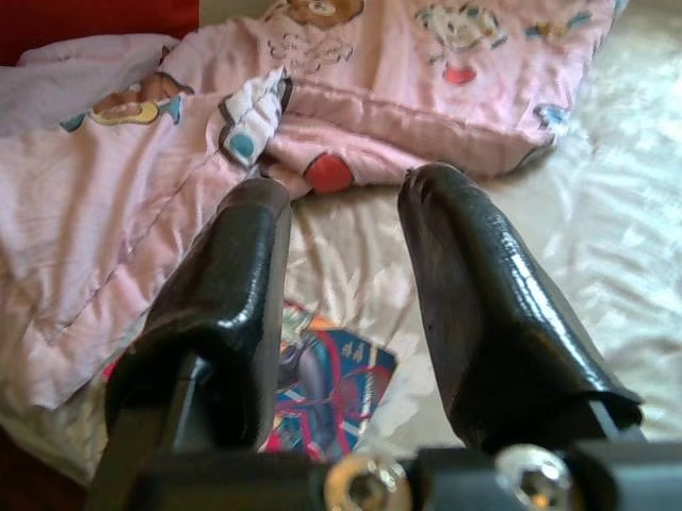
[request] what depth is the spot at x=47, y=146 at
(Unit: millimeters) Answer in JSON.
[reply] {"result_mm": 450}
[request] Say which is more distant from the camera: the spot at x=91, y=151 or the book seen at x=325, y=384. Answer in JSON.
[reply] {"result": "spot at x=91, y=151"}
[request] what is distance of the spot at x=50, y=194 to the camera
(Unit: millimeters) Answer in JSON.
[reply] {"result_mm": 401}
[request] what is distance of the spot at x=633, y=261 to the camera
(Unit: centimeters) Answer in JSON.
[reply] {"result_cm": 52.1}
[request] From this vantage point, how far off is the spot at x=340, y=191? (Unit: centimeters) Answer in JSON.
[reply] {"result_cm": 53.6}
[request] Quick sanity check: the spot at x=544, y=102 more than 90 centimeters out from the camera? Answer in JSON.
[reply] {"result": false}
